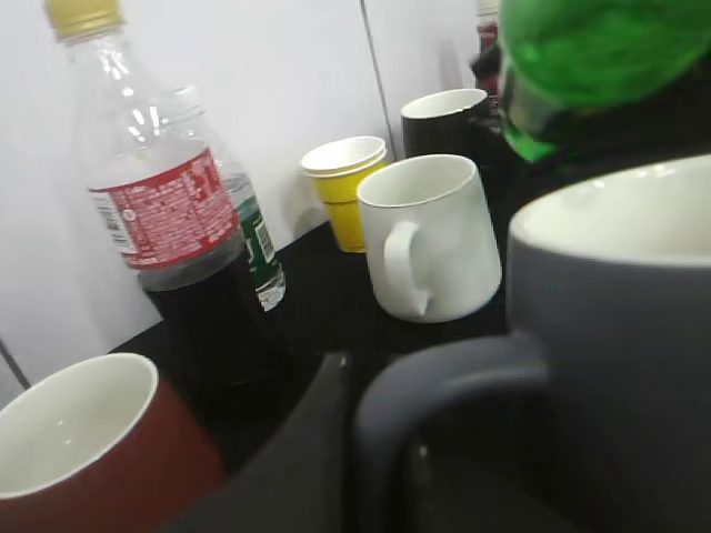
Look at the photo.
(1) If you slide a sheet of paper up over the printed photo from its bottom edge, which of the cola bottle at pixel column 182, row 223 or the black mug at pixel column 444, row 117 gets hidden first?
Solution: the cola bottle
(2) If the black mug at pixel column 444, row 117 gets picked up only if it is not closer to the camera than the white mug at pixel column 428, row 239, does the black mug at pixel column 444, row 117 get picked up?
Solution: yes
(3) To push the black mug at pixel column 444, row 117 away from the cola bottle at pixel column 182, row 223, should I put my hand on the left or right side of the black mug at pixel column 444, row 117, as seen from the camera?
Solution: left
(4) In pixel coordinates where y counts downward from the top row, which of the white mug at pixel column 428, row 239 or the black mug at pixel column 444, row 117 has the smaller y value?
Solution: the black mug
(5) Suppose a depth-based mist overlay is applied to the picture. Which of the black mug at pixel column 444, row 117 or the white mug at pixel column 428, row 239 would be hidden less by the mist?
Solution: the white mug
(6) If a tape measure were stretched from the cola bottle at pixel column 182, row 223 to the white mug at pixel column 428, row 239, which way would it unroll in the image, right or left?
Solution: right
